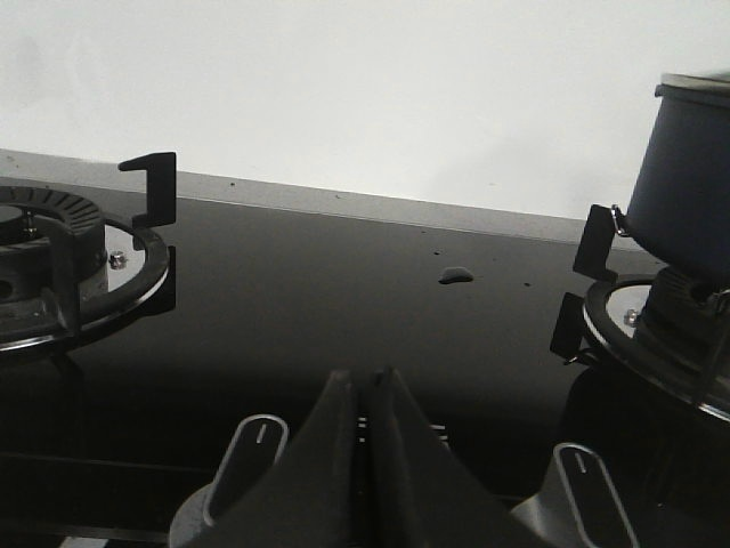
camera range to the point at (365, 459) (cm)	10.7
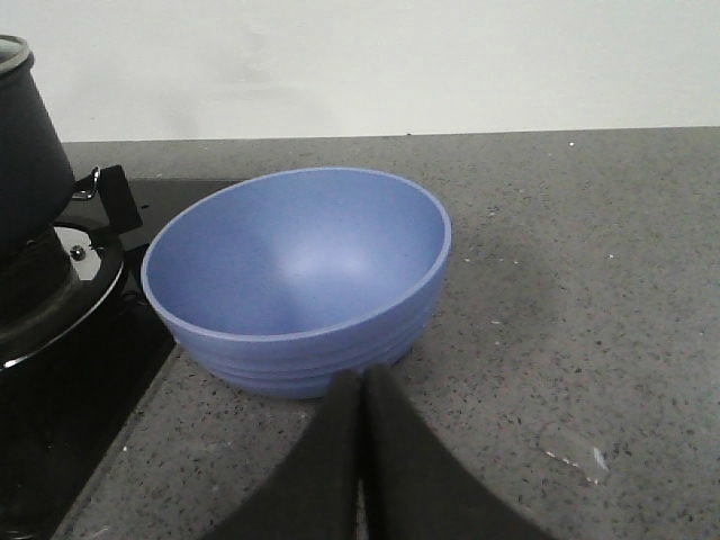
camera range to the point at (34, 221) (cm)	30.6
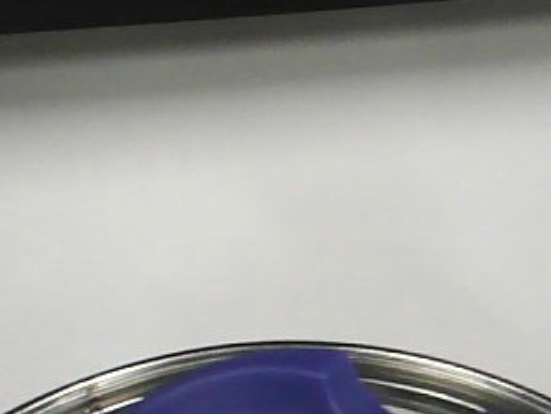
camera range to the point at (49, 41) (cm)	37.6
